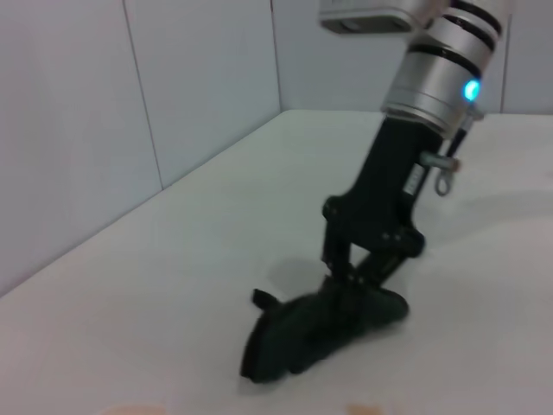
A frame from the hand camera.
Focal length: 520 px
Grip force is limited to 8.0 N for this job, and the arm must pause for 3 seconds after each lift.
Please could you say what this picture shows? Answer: The picture shows a robot arm with a black gripper at a crumpled dark piece of cloth on a white surface.
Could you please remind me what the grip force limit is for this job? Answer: 8.0 N
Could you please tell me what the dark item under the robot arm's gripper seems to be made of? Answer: Soft fabric
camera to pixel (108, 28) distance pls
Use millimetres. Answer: 592 millimeters.
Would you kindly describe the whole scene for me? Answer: A silver and black robot arm reaches down from the upper right, with its black gripper at a crumpled dark item on a smooth white surface. Pale wall panels stand behind the surface, and a small blue light glows on the arm. Two blurry orange-toned shapes are just visible along the bottom edge.
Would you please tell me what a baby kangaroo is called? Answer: A baby kangaroo is called a joey.
